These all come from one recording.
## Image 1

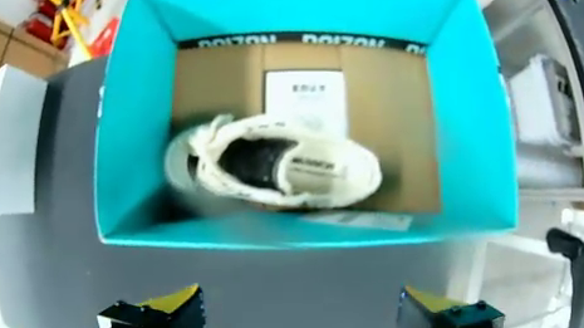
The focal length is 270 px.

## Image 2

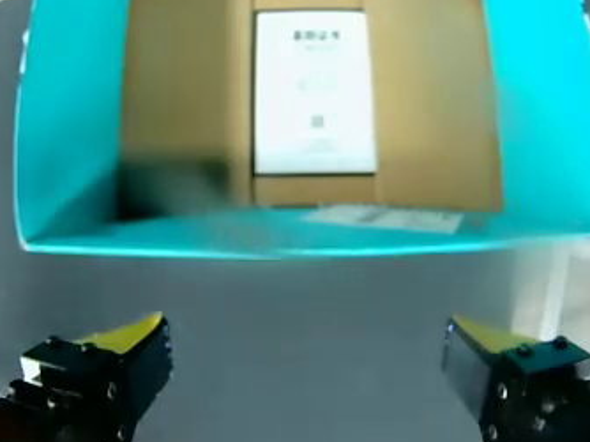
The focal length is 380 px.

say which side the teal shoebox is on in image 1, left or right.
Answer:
left
